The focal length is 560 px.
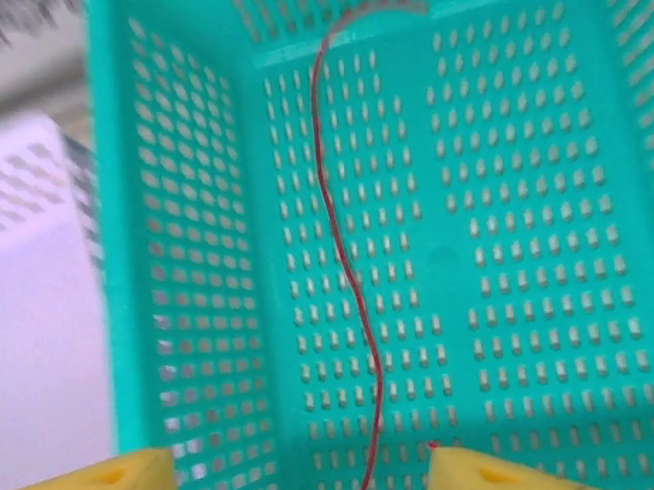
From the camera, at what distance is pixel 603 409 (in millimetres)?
263

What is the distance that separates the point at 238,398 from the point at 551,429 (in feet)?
0.494

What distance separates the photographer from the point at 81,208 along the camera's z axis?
0.265 metres

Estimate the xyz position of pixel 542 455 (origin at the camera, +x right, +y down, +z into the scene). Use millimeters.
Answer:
(102, 100, 265)

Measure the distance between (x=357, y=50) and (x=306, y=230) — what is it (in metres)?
0.106

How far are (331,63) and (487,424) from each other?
8.33 inches

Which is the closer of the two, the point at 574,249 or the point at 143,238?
the point at 143,238

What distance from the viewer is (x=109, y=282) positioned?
0.217 meters

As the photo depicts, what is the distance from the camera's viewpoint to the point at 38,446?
1.073 feet

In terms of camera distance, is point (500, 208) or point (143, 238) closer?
point (143, 238)

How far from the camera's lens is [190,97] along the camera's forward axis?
281 millimetres

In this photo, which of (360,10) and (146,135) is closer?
(146,135)

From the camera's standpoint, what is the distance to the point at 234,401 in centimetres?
26.2

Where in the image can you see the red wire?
(344, 261)

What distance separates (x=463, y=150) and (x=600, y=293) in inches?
3.86

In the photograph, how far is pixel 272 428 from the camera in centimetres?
28.4

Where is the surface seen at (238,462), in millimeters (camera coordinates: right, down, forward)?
(-41, 101, 254)

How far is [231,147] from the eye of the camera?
0.304m

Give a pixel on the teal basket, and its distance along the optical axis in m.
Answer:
(201, 275), 0.259 m
